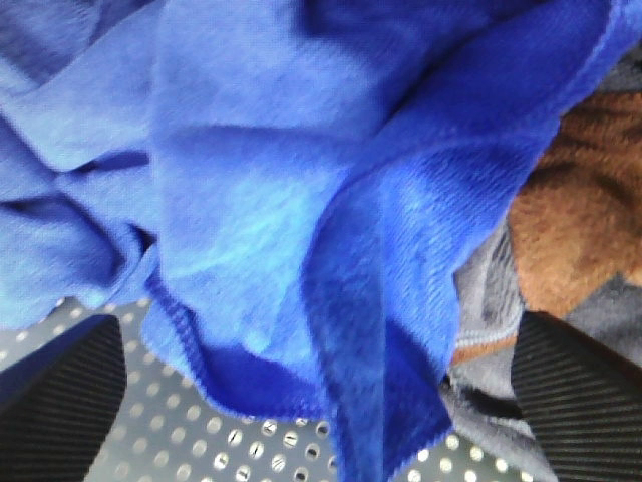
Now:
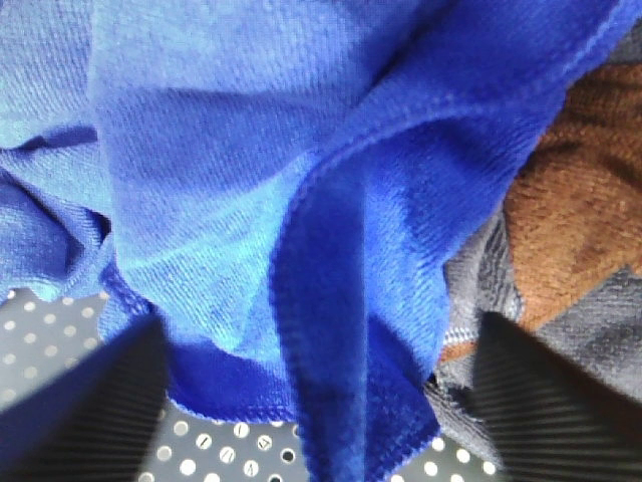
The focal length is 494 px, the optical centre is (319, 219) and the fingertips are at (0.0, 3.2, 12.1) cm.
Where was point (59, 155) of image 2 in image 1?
[112, 176]
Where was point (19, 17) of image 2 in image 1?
[90, 65]
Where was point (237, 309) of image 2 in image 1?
[265, 315]
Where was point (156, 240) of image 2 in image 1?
[197, 252]
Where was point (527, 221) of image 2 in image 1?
[528, 234]
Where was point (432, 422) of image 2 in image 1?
[446, 418]
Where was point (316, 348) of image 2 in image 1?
[342, 344]
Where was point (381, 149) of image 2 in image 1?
[396, 172]
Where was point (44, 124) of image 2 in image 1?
[102, 150]
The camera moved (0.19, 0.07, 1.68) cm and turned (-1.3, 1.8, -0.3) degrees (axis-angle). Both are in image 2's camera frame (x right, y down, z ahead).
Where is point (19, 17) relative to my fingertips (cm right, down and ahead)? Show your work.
Match in image 1: (90, 65)
Lens distortion: small
Without the rotation = (90, 65) rotated by (1.3, -1.8, 0.3) degrees = (70, 49)
Disparity in x = 70 - 19 = 51 px
Pixels from centre = 70 - 319 = -249 px
Depth = (focal length * move right - pixels from centre * move ahead) / disparity = (494 * 0.19 - (-249) * 1.68) / 51 = (93.86 - (-418.32)) / 51 = 512.18 / 51 = 10.0 cm
Right of the camera = (x - centre x) * depth / focal length = (19 - 319) * 10.0 / 494 = -6.1 cm
Down from the camera = (y - centre y) * depth / focal length = (17 - 219) * 10.0 / 494 = -4.1 cm
From the fingertips = (right, down, depth) - fingertips = (-6.1, -4.1, 10.0) - (0.0, 3.2, 12.1) = (-6.1, -7.3, -2.1) cm
Between the fingers? no
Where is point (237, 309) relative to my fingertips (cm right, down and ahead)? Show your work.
Match in image 1: (265, 315)
Lens distortion: small
Without the rotation = (265, 315) rotated by (1.3, -1.8, 0.3) degrees = (249, 303)
Disparity in x = 249 - 237 = 12 px
Pixels from centre = 249 - 319 = -70 px
Depth = (focal length * move right - pixels from centre * move ahead) / disparity = (494 * 0.19 - (-70) * 1.68) / 12 = (93.86 - (-117.6)) / 12 = 211.46 / 12 = 17.6 cm
Right of the camera = (x - centre x) * depth / focal length = (237 - 319) * 17.6 / 494 = -2.9 cm
Down from the camera = (y - centre y) * depth / focal length = (309 - 219) * 17.6 / 494 = 3.2 cm
From the fingertips = (right, down, depth) - fingertips = (-2.9, 3.2, 17.6) - (0.0, 3.2, 12.1) = (-2.9, 0.0, 5.5) cm
Between the fingers? no
